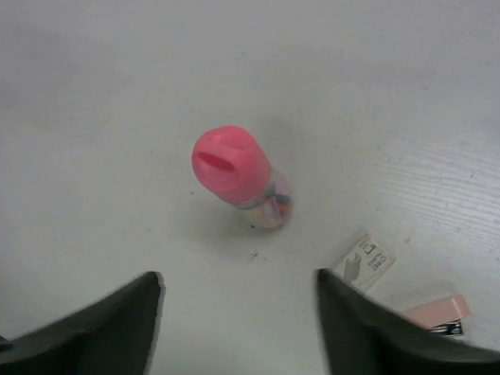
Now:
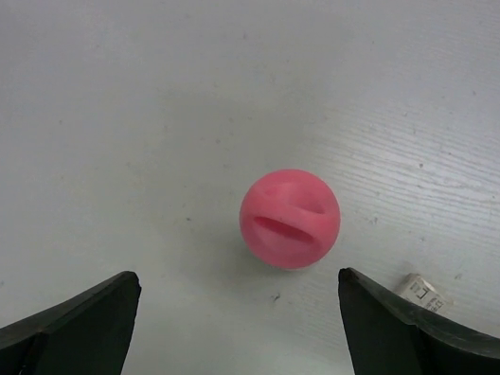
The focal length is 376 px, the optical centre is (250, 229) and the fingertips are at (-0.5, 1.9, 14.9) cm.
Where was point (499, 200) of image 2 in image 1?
[445, 175]
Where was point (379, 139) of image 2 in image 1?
[344, 128]
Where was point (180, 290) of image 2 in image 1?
[183, 248]
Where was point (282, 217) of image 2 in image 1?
[213, 152]
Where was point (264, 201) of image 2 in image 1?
[204, 143]
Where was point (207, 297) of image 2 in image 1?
[203, 254]
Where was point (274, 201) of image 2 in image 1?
[211, 142]
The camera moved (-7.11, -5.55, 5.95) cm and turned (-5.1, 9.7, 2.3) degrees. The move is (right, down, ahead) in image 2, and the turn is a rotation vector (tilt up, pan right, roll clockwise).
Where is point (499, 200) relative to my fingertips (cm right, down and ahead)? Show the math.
Match in image 1: (445, 175)
Lens distortion: small
Corrected for the turn = (445, 175) rotated by (5.1, -9.7, -2.3) degrees = (370, 139)
Disparity in x = 370 − 499 = -129 px
Pixels from centre = 370 − 250 = 120 px
Depth = (focal length × move right − pixels from centre × move ahead) ÷ disparity = (376 × (-7.11) − 120 × 5.95) ÷ (-129) = (-2673.36 − 714) ÷ (-129) = -3387.36 ÷ (-129) = 26.3 cm
Right of the camera ≈ 17.7 cm
Down from the camera ≈ -2.0 cm
From the fingertips = (right, down, depth) − fingertips = (17.7, -2.0, 26.3) − (-0.5, 1.9, 14.9) = (18.2, -3.9, 11.4) cm
Between the fingers? no
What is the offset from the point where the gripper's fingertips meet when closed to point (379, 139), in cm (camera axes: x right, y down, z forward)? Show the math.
Match in image 1: (344, 128)
Lens distortion: small
Corrected for the turn = (344, 128) rotated by (5.1, -9.7, -2.3) degrees = (275, 92)
Disparity in x = 275 − 379 = -104 px
Pixels from centre = 275 − 250 = 25 px
Depth = (focal length × move right − pixels from centre × move ahead) ÷ disparity = (376 × (-7.11) − 25 × 5.95) ÷ (-104) = (-2673.36 − 148.75) ÷ (-104) = -2822.11 ÷ (-104) = 27.1 cm
Right of the camera = (x − centre x) × depth ÷ focal length = (379 − 250) × 27.1 ÷ 376 = 9.3 cm
Down from the camera = (y − centre y) × depth ÷ focal length = (139 − 229) × 27.1 ÷ 376 = -6.5 cm
From the fingertips = (right, down, depth) − fingertips = (9.3, -6.5, 27.1) − (-0.5, 1.9, 14.9) = (9.8, -8.4, 12.2) cm
Between the fingers? no
